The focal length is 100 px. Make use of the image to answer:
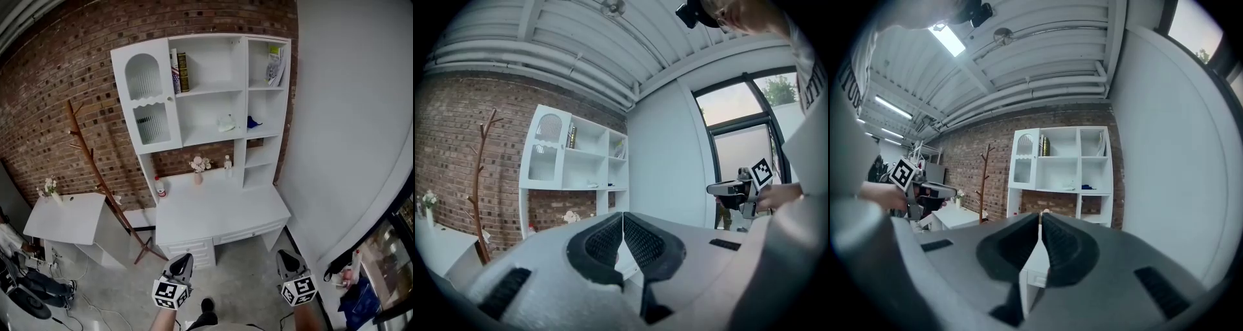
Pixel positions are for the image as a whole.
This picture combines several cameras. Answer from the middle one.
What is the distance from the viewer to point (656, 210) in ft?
3.568

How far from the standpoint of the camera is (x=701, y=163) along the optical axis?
2.635 ft

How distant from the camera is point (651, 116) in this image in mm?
1327

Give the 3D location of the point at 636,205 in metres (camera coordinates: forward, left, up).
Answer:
(1.314, -0.213, -0.567)

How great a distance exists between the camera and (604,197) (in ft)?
3.035

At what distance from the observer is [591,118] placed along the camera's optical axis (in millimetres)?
1257

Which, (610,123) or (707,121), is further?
(610,123)

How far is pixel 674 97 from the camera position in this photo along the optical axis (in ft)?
3.520

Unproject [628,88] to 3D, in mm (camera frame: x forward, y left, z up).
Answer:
(1452, -128, 1344)

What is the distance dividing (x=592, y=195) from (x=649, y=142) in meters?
1.029

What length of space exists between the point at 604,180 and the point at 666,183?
697mm

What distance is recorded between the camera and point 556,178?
2.043ft

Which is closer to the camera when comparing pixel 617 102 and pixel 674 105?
pixel 674 105

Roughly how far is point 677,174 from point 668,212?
17.23 inches

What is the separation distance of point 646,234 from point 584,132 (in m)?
1.147

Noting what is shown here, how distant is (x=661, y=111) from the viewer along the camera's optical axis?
1.219 metres

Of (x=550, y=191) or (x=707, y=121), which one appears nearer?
(x=550, y=191)
